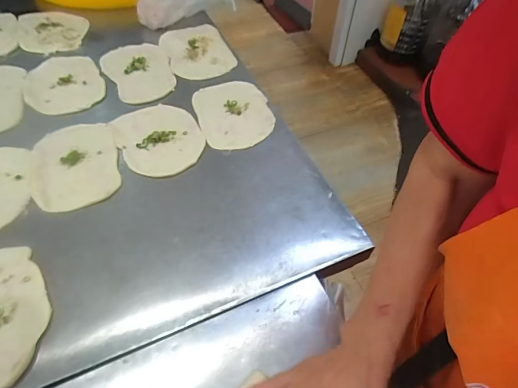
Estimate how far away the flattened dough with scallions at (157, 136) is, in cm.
56.1
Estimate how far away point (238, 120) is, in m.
0.601
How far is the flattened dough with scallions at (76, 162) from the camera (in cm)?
52.4
